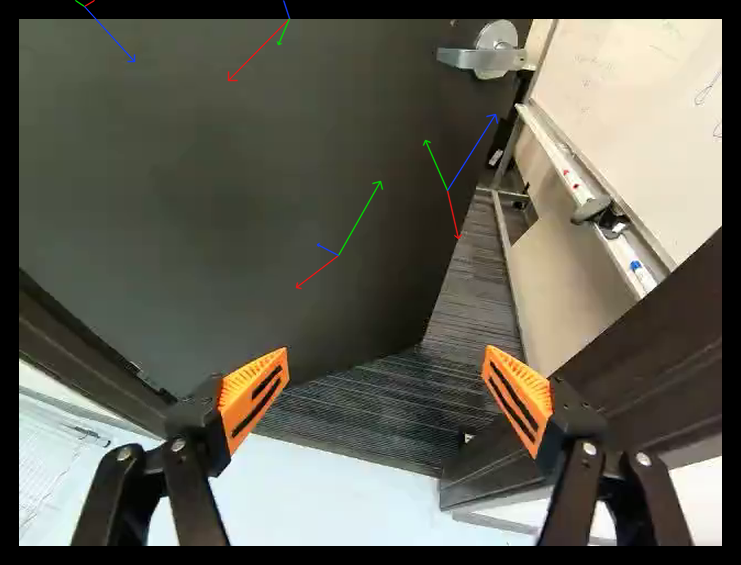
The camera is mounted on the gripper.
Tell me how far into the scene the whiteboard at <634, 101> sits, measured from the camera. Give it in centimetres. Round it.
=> 73
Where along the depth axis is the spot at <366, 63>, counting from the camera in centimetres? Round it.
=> 39
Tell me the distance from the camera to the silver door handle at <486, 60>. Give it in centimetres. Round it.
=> 40
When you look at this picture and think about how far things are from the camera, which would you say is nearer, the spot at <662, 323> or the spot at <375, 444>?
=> spot at <662, 323>
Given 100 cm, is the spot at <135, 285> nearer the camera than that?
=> yes
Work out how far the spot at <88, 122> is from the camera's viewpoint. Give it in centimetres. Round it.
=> 32
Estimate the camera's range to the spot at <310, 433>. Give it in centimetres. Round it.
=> 91
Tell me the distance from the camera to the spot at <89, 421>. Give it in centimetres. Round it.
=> 86
